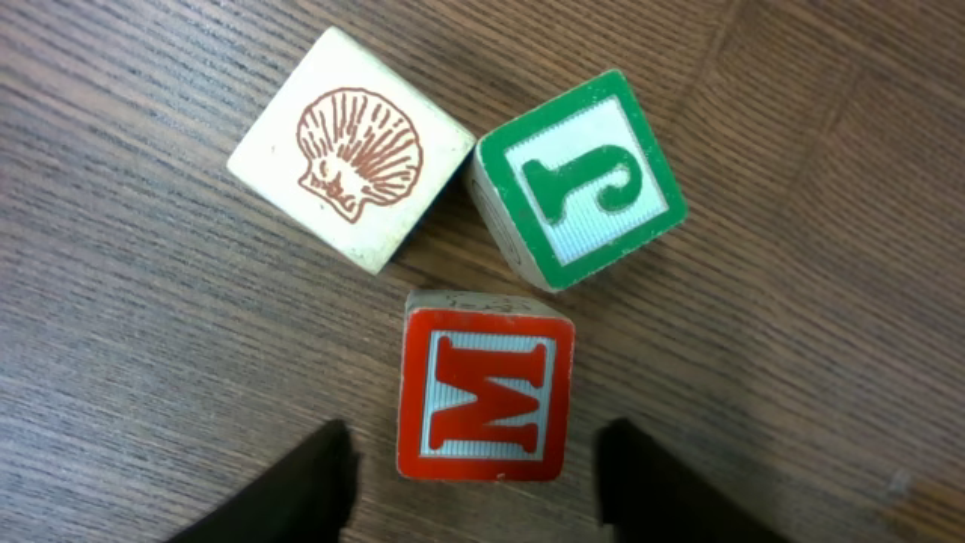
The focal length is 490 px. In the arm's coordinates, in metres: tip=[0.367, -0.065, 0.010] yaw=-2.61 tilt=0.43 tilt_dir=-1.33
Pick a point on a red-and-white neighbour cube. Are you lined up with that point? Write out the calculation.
Red-and-white neighbour cube: pixel (487, 352)
Where the gripper would land: (479, 445)
Offset right in the picture: about 0.001 m
Offset up in the picture: about 0.021 m
Picture right, in the arm's axes = (cos(yaw), sin(yaw)) = (cos(-2.61), sin(-2.61)) = (-0.862, -0.507)
Picture up, in the arm's axes = (-sin(yaw), cos(yaw)) = (0.507, -0.862)
Move = offset right * picture right + offset up * picture up = 0.001 * (-0.862, -0.507) + 0.021 * (0.507, -0.862) = (0.010, -0.019) m
Goal = tip + move = (0.367, -0.065) + (0.010, -0.019) = (0.377, -0.084) m
Distance to move = sqrt(0.010^2 + (-0.019)^2) = 0.021 m
Lined up (within 0.02 m)? 0.021 >= 0.02, so no
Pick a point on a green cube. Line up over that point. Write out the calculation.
Green cube: pixel (575, 190)
Where the gripper would land: (479, 445)
Offset right in the picture: about 0.014 m
Offset up in the picture: about 0.048 m
Picture right, in the arm's axes = (cos(yaw), sin(yaw)) = (cos(-2.61), sin(-2.61)) = (-0.862, -0.507)
Picture up, in the arm's axes = (-sin(yaw), cos(yaw)) = (0.507, -0.862)
Move = offset right * picture right + offset up * picture up = 0.014 * (-0.862, -0.507) + 0.048 * (0.507, -0.862) = (0.012, -0.048) m
Goal = tip + move = (0.367, -0.065) + (0.012, -0.048) = (0.379, -0.113) m
Distance to move = sqrt(0.012^2 + (-0.048)^2) = 0.049 m
Lined up already (within 0.02 m)? 0.049 >= 0.02, so no
